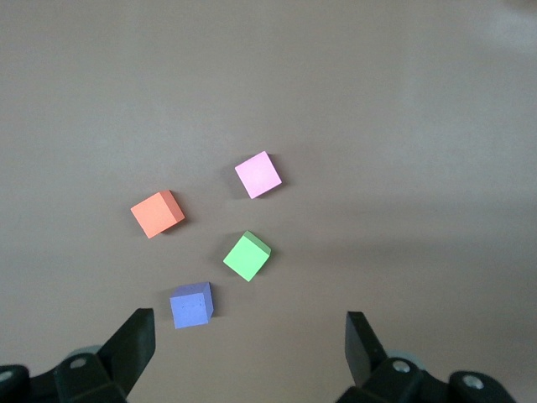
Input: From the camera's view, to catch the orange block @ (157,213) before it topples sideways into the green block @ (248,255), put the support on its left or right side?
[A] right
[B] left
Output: A
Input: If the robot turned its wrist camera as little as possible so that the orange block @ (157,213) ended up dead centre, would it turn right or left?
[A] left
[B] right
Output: A
